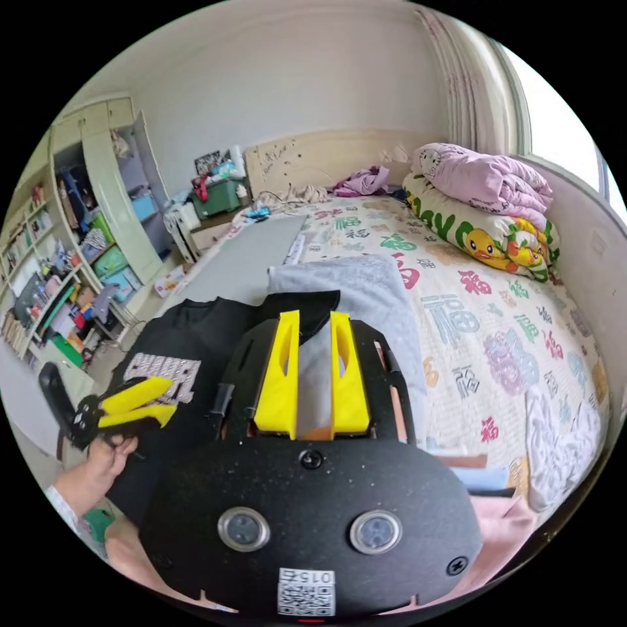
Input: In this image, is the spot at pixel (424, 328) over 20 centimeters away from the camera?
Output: Yes.
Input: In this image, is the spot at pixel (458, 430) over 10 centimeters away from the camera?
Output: Yes.
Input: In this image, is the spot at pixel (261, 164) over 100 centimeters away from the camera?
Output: Yes.
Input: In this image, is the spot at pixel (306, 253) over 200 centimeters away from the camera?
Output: No.
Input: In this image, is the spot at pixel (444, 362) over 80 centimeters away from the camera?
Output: No.
